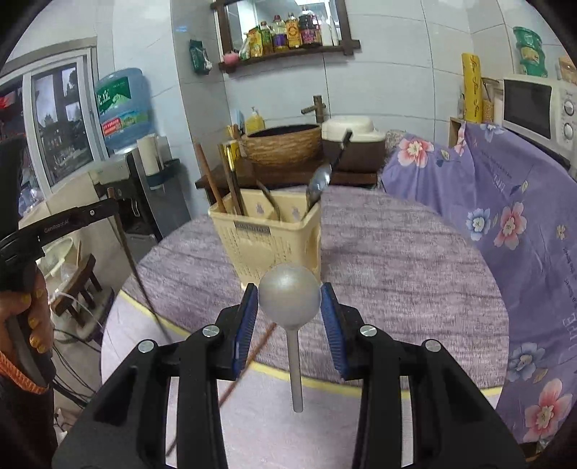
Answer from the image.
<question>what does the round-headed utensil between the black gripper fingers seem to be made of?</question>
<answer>shiny metal</answer>
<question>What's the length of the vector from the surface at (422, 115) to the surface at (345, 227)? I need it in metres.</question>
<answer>0.968</answer>
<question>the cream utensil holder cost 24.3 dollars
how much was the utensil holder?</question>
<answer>24.3 dollars</answer>
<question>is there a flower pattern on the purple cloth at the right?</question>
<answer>yes, there is</answer>
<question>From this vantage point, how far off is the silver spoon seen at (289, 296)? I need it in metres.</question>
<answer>0.114</answer>
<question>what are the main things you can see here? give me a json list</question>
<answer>["round-headed metal utensil", "cream utensil holder", "brown basket", "large blue water bottle", "purple floral cloth", "white microwave", "wall shelf with jars and bottles", "table", "window"]</answer>
